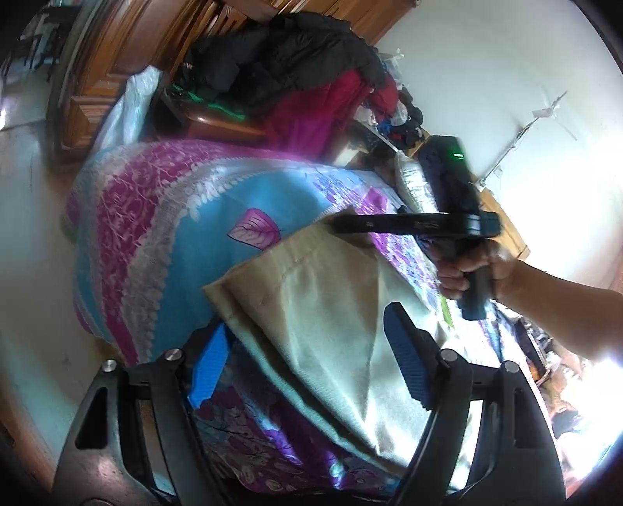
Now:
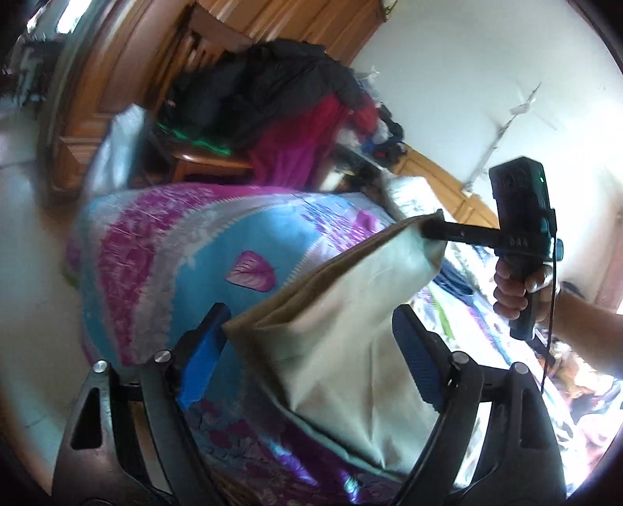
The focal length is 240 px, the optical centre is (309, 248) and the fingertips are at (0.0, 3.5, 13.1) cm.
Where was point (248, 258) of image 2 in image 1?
[254, 216]
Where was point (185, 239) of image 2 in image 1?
[190, 191]
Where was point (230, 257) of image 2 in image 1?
[235, 213]
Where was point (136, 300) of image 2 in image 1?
[133, 252]
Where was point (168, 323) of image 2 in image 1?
[164, 279]
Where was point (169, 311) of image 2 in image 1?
[165, 266]
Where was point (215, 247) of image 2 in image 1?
[220, 202]
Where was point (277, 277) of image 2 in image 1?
[282, 238]
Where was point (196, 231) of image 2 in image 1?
[202, 183]
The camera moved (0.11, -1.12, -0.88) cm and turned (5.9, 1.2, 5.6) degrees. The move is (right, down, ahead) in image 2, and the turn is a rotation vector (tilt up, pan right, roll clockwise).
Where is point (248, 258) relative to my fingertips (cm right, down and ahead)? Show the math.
Match in image 1: (254, 216)
Lens distortion: too large to triangulate
Depth by eye ≈ 20.8 cm
Right of the camera = (x - centre x) × depth / focal length = (248 - 309) × 20.8 / 240 = -5.3 cm
Down from the camera = (y - centre y) × depth / focal length = (258 - 248) × 20.8 / 240 = 0.9 cm
From the fingertips = (right, down, depth) - fingertips = (-5.3, 0.9, 20.8) - (0.0, 3.5, 13.1) = (-5.3, -2.6, 7.7) cm
If I closed now, would that point be between the fingertips? no
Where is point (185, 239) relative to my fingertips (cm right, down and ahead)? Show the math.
Match in image 1: (190, 191)
Lens distortion: too large to triangulate
Depth by eye ≈ 18.4 cm
Right of the camera ≈ -10.5 cm
Down from the camera ≈ -0.7 cm
From the fingertips = (right, down, depth) - fingertips = (-10.5, -0.7, 18.4) - (0.0, 3.5, 13.1) = (-10.5, -4.2, 5.3) cm
If I closed now, would that point be between the fingertips? no
